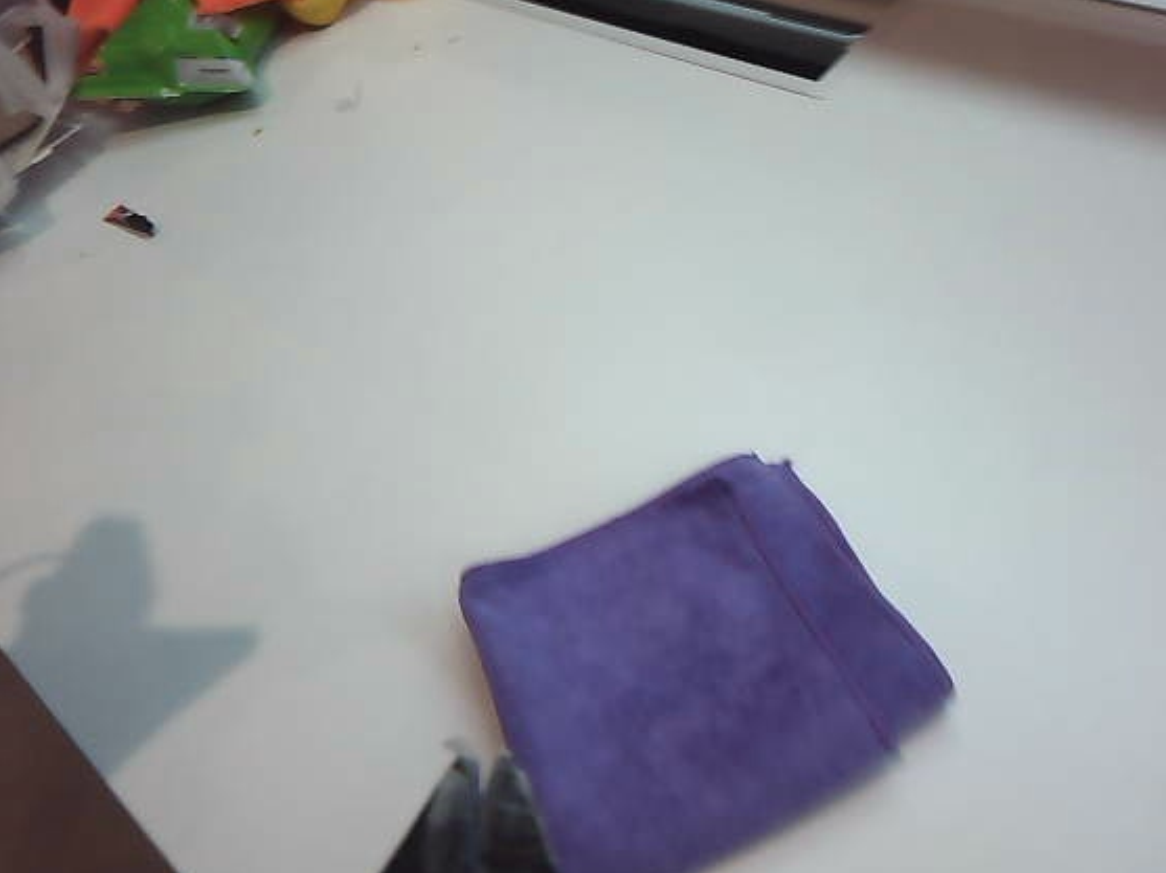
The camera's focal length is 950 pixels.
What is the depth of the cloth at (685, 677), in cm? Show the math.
Physical span ~ 15.9 cm
Opposite edges: (513, 751), (881, 594)
Span in the image = sqrt((881 - 513)**2 + (751 - 594)**2) = 400 px
Distance = focal length * physical span / span in the image = 950 * 15.9 / 400 = 37.8 cm
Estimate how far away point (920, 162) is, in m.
0.56
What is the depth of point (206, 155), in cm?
73.4
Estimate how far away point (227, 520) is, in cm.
50.9
